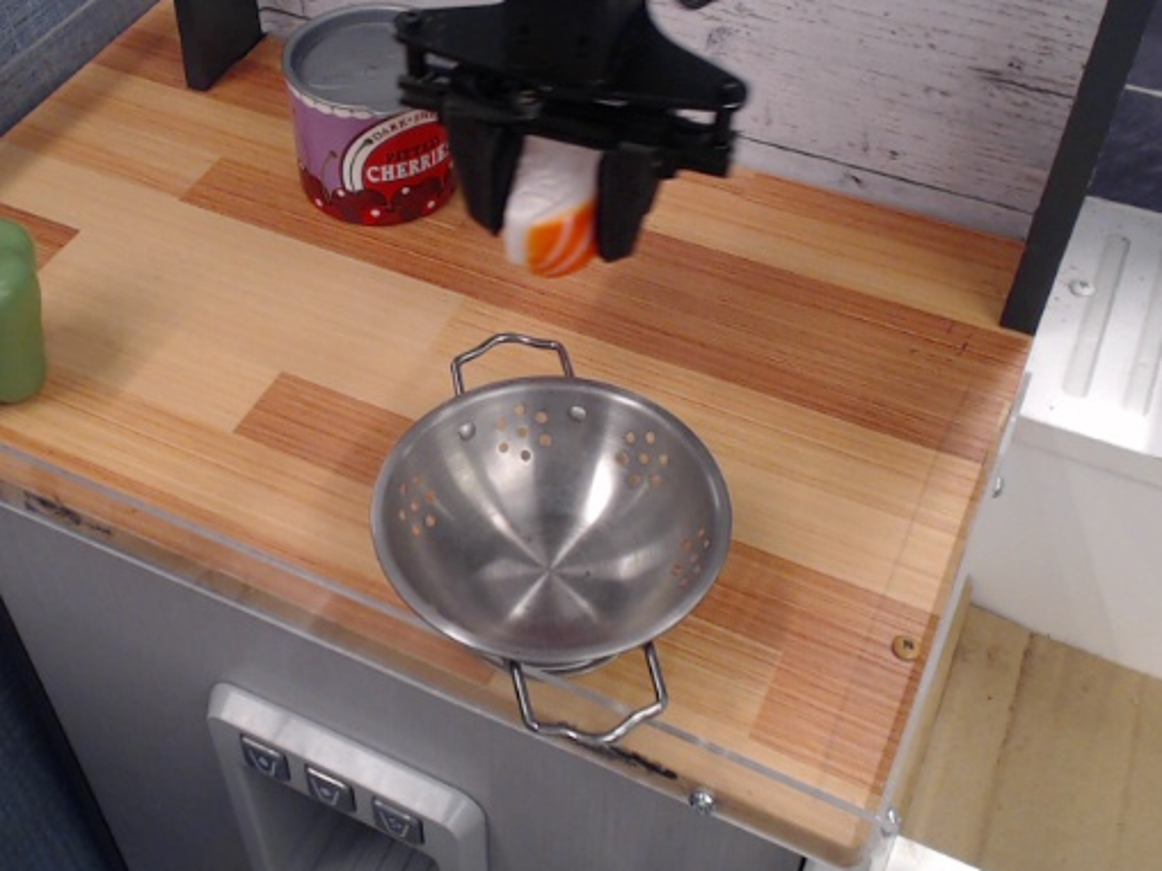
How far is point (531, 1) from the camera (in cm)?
36.0
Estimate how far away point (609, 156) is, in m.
0.387
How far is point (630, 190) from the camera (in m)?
0.395
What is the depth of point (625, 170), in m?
0.389
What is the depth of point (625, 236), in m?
0.411
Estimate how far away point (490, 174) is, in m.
0.411
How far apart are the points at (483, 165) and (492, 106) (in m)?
0.019
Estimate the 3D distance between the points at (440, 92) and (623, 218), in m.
0.065
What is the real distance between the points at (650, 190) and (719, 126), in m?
0.027
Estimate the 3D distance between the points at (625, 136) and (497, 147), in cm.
4.1
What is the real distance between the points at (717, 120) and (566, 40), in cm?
4.8
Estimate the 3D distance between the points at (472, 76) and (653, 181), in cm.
6.0
